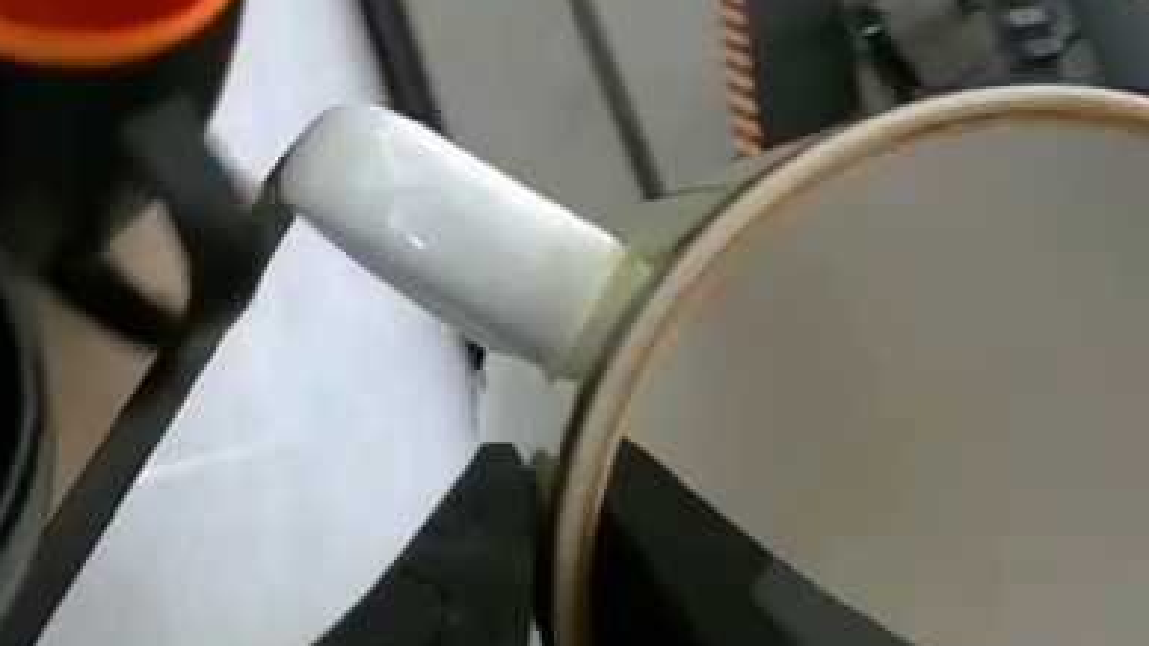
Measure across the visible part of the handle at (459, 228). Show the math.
True size ≈ 1.7 cm
Opposite edges: (417, 300), (494, 170)
Size in pixels = √((494 - 417)² + (300 - 170)²) = 151 px
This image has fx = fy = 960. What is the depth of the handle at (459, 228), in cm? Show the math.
Depth = focal length · true size / size in pixels = 960 · 1.7 / 151 = 10.8 cm
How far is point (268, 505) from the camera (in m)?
0.41
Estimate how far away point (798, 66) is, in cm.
232.0
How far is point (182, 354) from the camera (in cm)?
23.4
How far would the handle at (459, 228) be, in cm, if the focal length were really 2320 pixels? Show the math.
Depth = focal length · true size / size in pixels = 2320 · 1.7 / 151 = 26.1 cm
